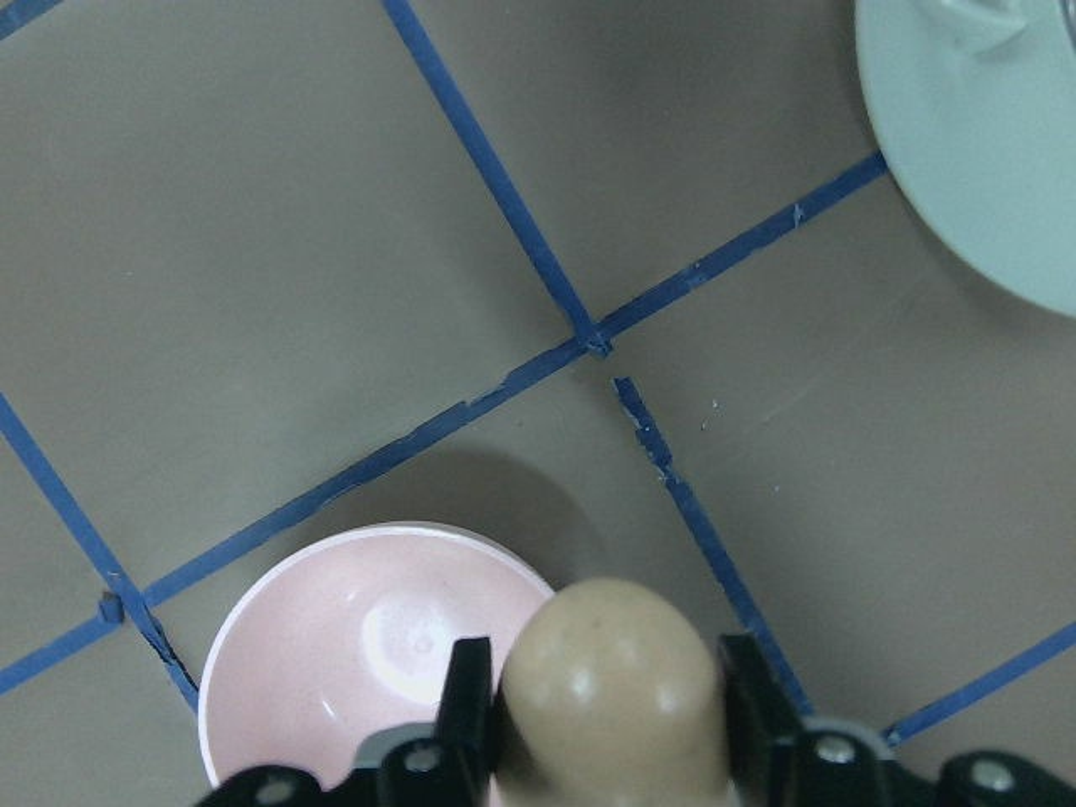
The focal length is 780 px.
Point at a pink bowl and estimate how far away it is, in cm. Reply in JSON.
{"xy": [330, 654], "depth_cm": 35.3}
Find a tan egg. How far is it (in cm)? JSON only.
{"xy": [611, 681], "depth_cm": 14.6}
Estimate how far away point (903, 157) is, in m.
0.308
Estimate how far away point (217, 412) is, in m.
0.348
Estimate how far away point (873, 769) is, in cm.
10.8
